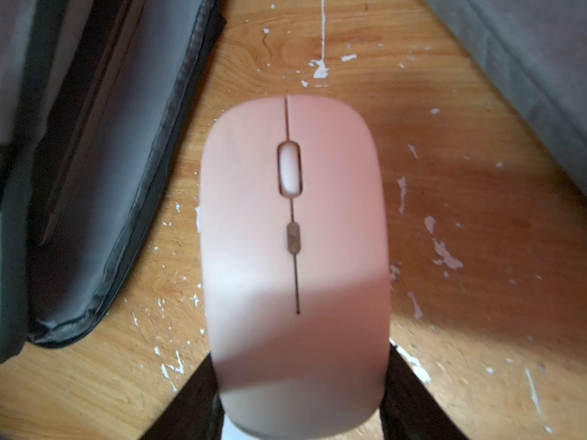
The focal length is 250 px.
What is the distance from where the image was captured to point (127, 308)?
0.223 meters

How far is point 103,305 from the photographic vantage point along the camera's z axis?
222 mm

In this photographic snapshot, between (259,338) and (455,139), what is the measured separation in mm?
154

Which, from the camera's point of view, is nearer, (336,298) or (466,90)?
(336,298)

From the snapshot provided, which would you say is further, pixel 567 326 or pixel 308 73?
pixel 308 73

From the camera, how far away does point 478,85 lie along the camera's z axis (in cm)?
14.3

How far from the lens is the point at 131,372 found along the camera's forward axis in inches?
8.53

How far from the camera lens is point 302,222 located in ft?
0.225

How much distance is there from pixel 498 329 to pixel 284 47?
0.226 metres

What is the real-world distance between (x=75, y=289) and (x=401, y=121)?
0.295m

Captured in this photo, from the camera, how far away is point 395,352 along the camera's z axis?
8.5 centimetres

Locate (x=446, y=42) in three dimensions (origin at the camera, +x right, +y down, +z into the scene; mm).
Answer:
(98, -106, 151)

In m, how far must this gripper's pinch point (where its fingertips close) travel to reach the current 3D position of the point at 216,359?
0.038

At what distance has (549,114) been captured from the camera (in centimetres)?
11.4

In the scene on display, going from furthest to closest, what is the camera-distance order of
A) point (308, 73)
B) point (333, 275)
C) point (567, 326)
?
point (308, 73) > point (567, 326) > point (333, 275)

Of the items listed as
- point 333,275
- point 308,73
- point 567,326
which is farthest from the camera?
point 308,73

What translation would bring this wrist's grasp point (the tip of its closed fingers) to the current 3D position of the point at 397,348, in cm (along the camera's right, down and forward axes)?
(5.8, 2.4, 5.3)

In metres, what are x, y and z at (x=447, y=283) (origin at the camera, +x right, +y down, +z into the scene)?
(0.092, 0.035, 0.142)

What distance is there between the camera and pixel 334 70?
175 mm

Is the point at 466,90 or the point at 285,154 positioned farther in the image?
the point at 466,90

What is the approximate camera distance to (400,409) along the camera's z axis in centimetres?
7.1

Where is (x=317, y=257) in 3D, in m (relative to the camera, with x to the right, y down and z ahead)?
(0.007, 0.010, 0.068)

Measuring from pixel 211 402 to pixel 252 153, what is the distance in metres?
0.070

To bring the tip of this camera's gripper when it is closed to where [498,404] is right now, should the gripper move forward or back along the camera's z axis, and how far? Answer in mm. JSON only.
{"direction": "forward", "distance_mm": 34}

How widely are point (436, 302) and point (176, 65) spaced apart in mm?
245

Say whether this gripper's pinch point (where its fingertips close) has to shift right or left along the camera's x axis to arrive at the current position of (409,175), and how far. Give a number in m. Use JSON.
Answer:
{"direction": "right", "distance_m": 0.068}

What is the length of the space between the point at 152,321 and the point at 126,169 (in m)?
0.120
